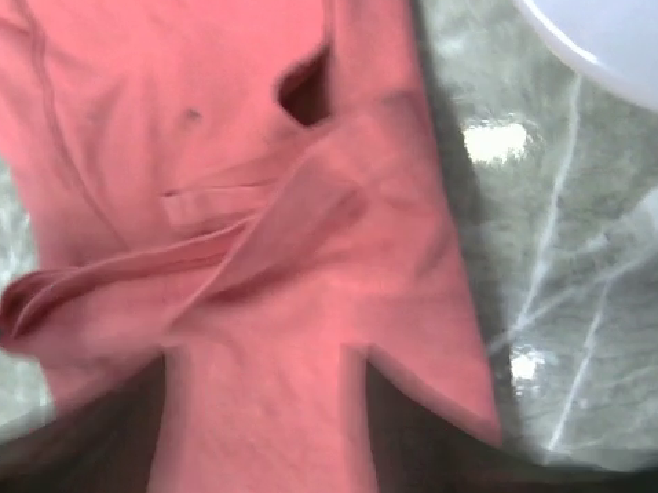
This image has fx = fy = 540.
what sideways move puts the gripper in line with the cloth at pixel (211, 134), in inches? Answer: Left 1.0 in.
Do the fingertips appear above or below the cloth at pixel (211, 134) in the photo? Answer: Below.
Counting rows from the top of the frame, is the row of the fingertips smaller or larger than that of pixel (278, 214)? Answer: Larger.
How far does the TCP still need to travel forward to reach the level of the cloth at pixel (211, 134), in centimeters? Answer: 11.7 cm.
